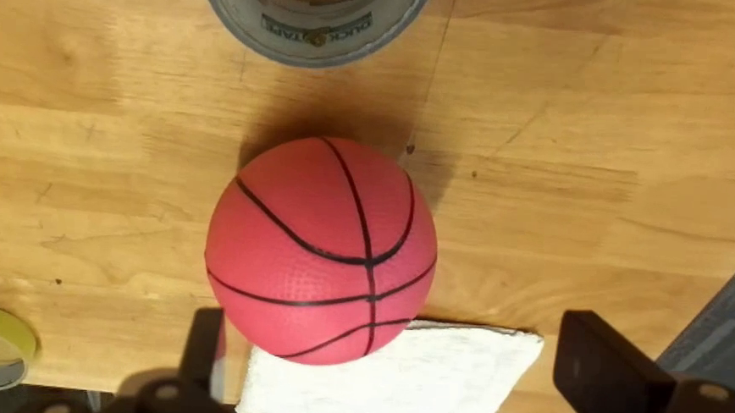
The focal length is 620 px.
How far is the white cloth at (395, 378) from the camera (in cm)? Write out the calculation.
Physical size ≈ 21.3 cm
Edge pixels: (249, 359), (508, 394)
Apparent size = √((508 − 249)² + (394 − 359)²) = 261 px
Depth = focal length × physical size / apparent size = 620 × 21.3 / 261 = 50.6 cm
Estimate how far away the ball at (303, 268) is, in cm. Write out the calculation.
Physical size ≈ 11.0 cm
Edge pixels: (241, 331), (402, 170)
Apparent size = √((402 − 241)² + (331 − 170)²) = 228 px
Depth = focal length × physical size / apparent size = 620 × 11.0 / 228 = 29.9 cm
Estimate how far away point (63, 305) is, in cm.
47.7
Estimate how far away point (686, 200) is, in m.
0.364
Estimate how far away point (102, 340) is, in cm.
50.5
